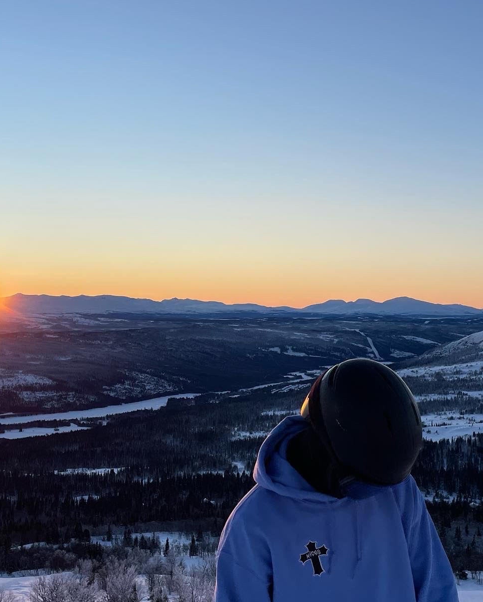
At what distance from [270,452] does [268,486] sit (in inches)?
6.8

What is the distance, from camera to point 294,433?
227cm

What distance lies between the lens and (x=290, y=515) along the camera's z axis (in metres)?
2.06

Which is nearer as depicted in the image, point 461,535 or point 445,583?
point 445,583

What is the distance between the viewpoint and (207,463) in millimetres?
73722

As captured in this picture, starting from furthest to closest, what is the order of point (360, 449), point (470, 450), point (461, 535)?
1. point (470, 450)
2. point (461, 535)
3. point (360, 449)

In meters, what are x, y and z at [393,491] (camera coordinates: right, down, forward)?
(0.57, 0.71, 2.29)

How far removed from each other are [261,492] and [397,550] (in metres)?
0.55

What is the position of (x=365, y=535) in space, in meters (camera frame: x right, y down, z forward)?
(0.43, 0.82, 2.12)

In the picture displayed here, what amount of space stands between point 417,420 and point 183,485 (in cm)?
6342

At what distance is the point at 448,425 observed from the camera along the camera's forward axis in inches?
3014

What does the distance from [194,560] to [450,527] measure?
685 inches

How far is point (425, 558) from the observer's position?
226cm

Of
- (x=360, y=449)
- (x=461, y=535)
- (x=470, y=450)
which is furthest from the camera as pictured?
(x=470, y=450)

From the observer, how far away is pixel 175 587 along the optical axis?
24.7 metres

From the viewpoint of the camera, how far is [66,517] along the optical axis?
174ft

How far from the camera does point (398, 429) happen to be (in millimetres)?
2108

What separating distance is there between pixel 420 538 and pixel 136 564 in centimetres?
3408

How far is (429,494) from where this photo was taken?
51506mm

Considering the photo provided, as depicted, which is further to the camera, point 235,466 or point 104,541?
point 235,466

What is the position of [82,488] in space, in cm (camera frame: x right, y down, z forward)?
(-1665, 1984, 6602)

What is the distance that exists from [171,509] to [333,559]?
2135 inches
